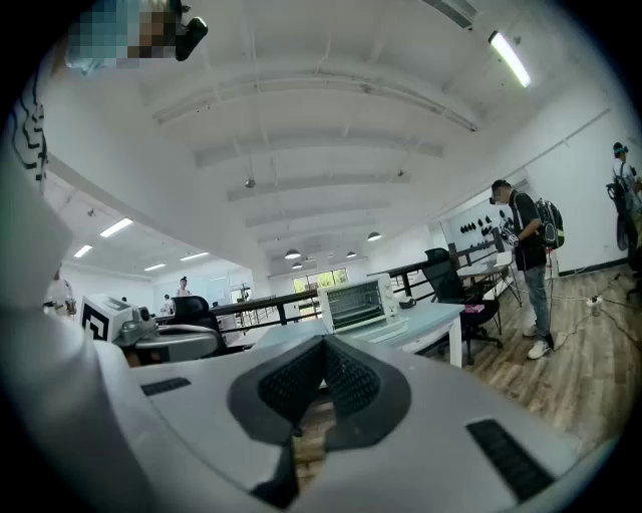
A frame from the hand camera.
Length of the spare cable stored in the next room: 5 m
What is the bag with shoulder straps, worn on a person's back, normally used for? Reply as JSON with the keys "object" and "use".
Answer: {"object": "backpack", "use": "carrying belongings on the back"}
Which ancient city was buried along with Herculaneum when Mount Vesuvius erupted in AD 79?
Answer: Pompeii was buried along with Herculaneum by the eruption.
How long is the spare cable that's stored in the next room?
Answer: 5 m
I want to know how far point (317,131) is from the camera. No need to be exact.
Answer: 2.3 m
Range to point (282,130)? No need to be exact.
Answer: 2.1 m
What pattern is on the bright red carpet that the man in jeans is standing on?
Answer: There's no red carpet; the floor is wood-look planks.
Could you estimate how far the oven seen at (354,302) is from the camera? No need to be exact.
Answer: 1.1 m
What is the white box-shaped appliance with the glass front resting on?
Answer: The appliance is on a light-coloured table.
